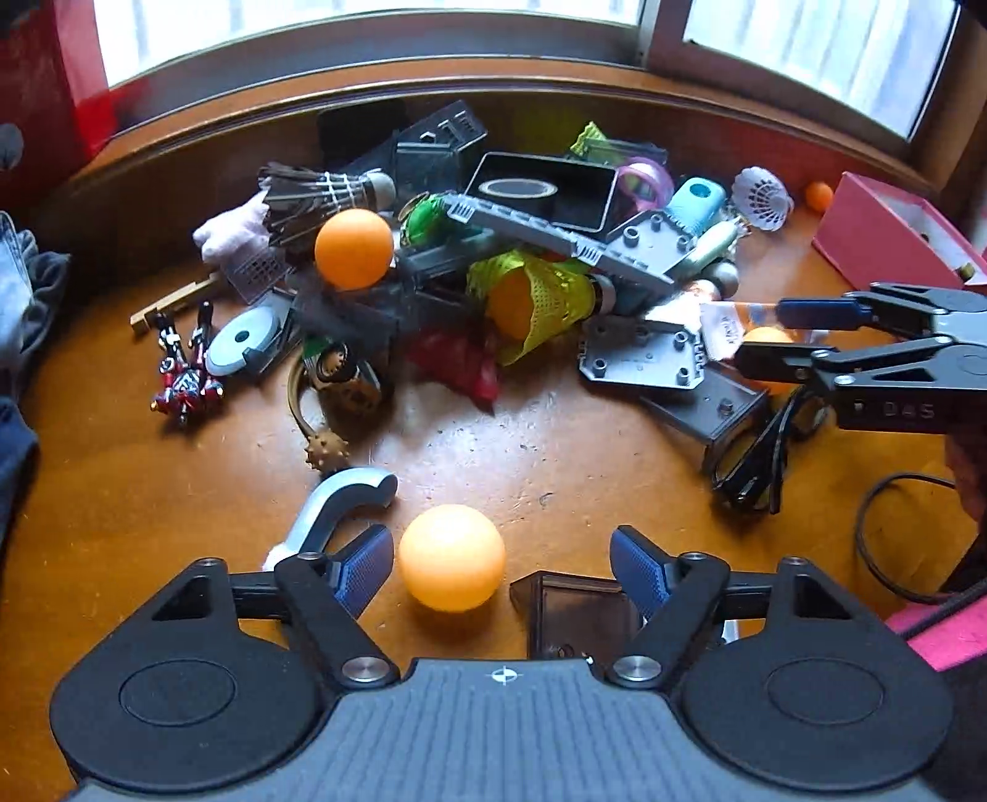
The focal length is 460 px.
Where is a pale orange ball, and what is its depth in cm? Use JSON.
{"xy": [450, 553], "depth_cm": 15.2}
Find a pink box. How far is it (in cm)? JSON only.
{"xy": [879, 232], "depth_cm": 30.4}
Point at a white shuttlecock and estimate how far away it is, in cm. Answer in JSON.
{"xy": [759, 196], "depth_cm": 37.6}
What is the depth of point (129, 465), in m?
0.19
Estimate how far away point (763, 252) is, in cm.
36.0
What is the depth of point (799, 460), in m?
0.23
